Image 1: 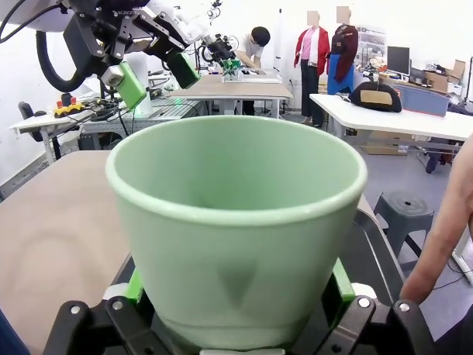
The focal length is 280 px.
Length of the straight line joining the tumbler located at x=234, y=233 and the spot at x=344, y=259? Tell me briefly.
approx 24.7 cm

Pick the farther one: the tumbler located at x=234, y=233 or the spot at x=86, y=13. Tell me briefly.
The farther one is the spot at x=86, y=13.

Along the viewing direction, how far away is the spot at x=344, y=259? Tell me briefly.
Somewhere near 26.5 cm.

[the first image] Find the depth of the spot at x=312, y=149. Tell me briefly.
I'd estimate 11.5 cm.

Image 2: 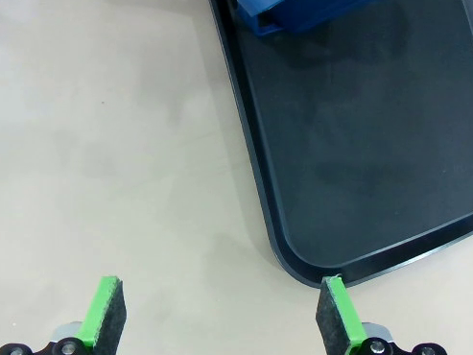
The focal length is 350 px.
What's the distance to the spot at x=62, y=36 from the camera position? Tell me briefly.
Approximately 22.3 cm.

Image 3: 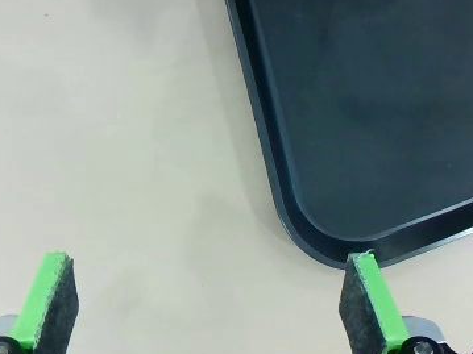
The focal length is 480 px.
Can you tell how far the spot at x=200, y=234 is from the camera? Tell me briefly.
Estimated at 26.4 cm.

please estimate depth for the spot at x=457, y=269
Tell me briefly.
30.0 cm, roughly.

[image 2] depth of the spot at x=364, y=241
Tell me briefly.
27.1 cm.

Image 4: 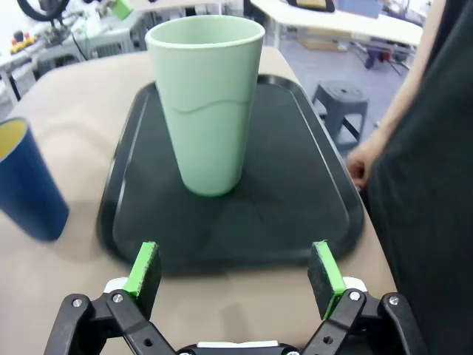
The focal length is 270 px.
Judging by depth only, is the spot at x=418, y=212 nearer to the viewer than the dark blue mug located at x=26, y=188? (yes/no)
No

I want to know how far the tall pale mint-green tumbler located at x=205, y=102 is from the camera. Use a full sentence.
The camera is 18.2 cm from the tall pale mint-green tumbler located at x=205, y=102.

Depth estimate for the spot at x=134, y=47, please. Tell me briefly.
About 130.5 cm.

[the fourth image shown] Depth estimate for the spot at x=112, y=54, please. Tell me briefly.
Estimated at 129.1 cm.

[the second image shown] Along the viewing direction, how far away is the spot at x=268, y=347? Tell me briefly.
It's 27.3 cm away.

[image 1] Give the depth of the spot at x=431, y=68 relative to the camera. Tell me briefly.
Depth: 308.4 cm.

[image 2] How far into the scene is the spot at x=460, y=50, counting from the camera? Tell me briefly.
26.6 cm or so.

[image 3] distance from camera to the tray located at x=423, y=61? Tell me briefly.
The camera is 25.8 cm from the tray located at x=423, y=61.

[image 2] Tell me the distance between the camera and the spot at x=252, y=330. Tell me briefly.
Approximately 26.9 cm.

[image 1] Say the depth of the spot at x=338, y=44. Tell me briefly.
Somewhere near 294.1 cm.

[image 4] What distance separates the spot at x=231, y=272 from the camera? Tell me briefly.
I'd say 22.3 cm.

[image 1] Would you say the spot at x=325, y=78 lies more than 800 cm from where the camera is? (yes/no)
No

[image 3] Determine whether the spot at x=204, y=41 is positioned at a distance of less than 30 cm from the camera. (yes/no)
Yes

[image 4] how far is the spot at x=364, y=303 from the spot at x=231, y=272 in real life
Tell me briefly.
That's roughly 15.1 cm.

